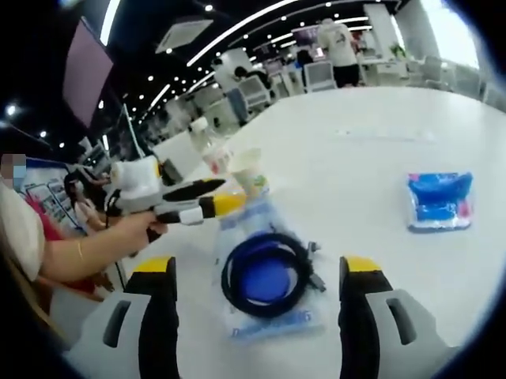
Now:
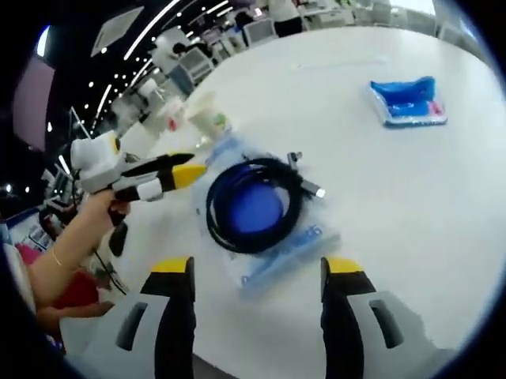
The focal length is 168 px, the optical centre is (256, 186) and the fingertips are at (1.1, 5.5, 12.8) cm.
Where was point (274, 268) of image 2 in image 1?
[263, 335]
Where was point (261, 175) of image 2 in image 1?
[280, 253]
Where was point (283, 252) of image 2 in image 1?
[274, 324]
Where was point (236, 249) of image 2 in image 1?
[237, 307]
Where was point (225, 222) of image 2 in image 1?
[237, 285]
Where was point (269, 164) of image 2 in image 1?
[290, 245]
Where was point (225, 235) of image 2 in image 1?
[233, 295]
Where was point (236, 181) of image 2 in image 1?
[257, 252]
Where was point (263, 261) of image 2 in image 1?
[256, 324]
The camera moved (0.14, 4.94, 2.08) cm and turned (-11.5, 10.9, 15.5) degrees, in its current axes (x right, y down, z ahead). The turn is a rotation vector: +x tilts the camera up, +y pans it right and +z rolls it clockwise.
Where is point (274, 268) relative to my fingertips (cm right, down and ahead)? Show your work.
Match in image 1: (263, 335)
Lens distortion: too large to triangulate
Depth ~ 12.8 cm
Right of the camera ~ 1.5 cm
Down from the camera ~ 6.9 cm
Offset = (right, down, depth) - fingertips = (1.5, 6.9, 12.8) - (1.1, 5.5, 12.8) = (0.4, 1.4, 0.0) cm
If I closed now, would that point be between the fingertips? maybe
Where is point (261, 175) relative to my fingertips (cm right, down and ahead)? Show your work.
Match in image 1: (280, 253)
Lens distortion: too large to triangulate
Depth ~ 19.0 cm
Right of the camera = (x - centre x) * depth / focal length = (261 - 256) * 19.0 / 168 = 0.6 cm
Down from the camera = (y - centre y) * depth / focal length = (175 - 186) * 19.0 / 168 = -1.2 cm
Offset = (right, down, depth) - fingertips = (0.6, -1.2, 19.0) - (1.1, 5.5, 12.8) = (-0.5, -6.7, 6.2) cm
If I closed now, would that point be between the fingertips? no
